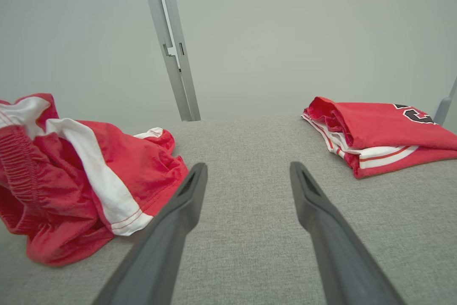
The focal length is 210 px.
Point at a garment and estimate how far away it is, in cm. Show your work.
Position in the image: (78, 180)
Edges: (78, 120), (78, 259)
Size in pixels = 259 − 120 = 139 px
True size ≈ 13.4 cm
Distance from the camera = focal length × true size ÷ size in pixels = 210 × 13.4 ÷ 139 = 20.2 cm
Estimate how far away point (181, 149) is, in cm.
34.8
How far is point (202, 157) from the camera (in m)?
0.321
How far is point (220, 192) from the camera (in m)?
0.257
